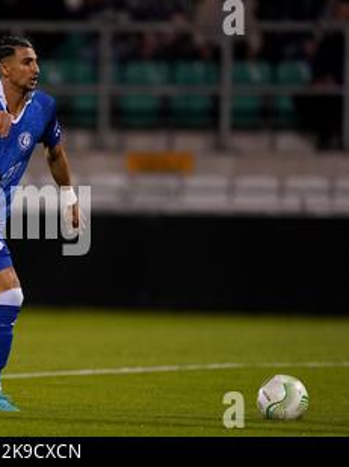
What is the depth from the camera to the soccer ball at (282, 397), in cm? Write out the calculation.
Opposite edges: (256, 397), (308, 397)
True span across the view ≈ 29.5 cm
Span in the image = 308 − 256 = 52 px
Focal length ≈ 1660 px
Depth = focal length × true span ÷ span in the image = 1660 × 29.5 ÷ 52 = 941.7 cm
